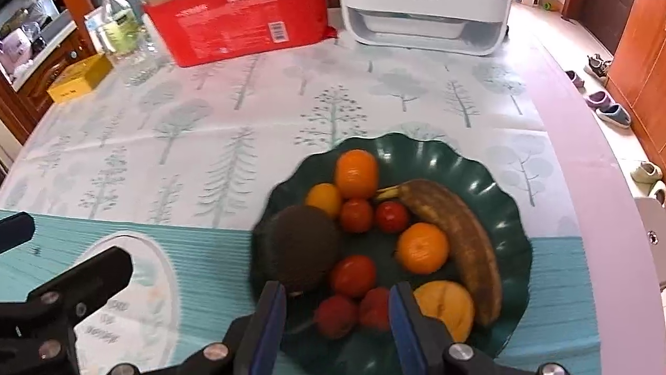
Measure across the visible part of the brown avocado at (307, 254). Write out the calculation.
Real size ~ 5.9 cm
Endpoints: (268, 225), (329, 271)
Apparent size = sqrt((329 - 268)**2 + (271 - 225)**2) = 76 px
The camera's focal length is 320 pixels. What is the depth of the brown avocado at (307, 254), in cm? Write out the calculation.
Distance = focal length * real size / apparent size = 320 * 5.9 / 76 = 24.8 cm
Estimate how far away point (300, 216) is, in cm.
24.2
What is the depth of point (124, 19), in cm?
49.4
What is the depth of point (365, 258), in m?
0.25
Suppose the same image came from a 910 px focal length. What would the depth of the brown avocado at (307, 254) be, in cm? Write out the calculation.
Distance = focal length * real size / apparent size = 910 * 5.9 / 76 = 70.6 cm
